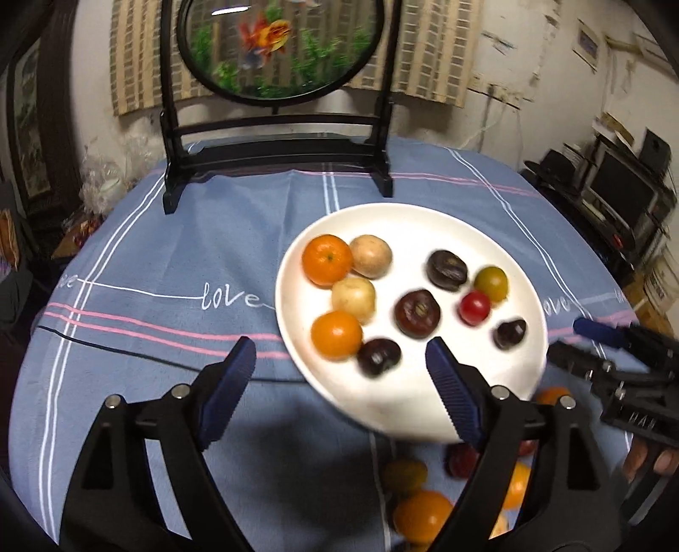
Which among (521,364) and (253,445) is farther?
(521,364)

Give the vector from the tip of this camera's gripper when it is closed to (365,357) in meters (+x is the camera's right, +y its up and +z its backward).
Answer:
(0.018, -0.026, -0.042)

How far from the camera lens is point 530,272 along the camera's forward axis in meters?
0.280

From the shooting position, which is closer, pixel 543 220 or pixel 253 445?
pixel 253 445

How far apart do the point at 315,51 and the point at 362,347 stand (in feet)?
1.250

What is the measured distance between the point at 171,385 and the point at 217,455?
6.6cm

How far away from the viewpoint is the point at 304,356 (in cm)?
16.7

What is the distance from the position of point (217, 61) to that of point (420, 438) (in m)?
0.470

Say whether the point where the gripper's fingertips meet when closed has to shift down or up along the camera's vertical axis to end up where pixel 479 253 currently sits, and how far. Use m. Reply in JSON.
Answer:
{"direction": "up", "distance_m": 0.053}

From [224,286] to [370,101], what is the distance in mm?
973

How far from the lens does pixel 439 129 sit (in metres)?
0.959

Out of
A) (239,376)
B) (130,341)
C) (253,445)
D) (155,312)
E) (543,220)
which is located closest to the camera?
(239,376)

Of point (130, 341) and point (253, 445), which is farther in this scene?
point (130, 341)

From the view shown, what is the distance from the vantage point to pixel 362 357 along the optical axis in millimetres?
174

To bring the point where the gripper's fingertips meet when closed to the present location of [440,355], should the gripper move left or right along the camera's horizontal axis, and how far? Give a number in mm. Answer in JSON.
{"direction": "right", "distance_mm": 41}

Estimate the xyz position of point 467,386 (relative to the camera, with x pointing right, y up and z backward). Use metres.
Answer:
(0.043, -0.039, -0.074)

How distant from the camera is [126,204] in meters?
0.307

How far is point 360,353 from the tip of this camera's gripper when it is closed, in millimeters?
54

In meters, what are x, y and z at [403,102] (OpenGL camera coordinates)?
(0.260, 0.675, -0.882)

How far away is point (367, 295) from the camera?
195 millimetres

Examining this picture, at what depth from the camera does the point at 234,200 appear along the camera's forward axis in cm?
33.1

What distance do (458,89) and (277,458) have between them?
1103mm

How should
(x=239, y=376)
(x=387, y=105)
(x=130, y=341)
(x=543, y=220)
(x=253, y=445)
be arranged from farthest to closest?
(x=543, y=220)
(x=387, y=105)
(x=130, y=341)
(x=253, y=445)
(x=239, y=376)

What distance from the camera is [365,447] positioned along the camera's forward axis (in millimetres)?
146

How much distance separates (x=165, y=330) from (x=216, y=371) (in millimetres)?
154

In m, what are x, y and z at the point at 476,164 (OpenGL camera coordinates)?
(0.316, 0.242, -0.506)

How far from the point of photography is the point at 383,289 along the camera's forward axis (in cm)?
24.4
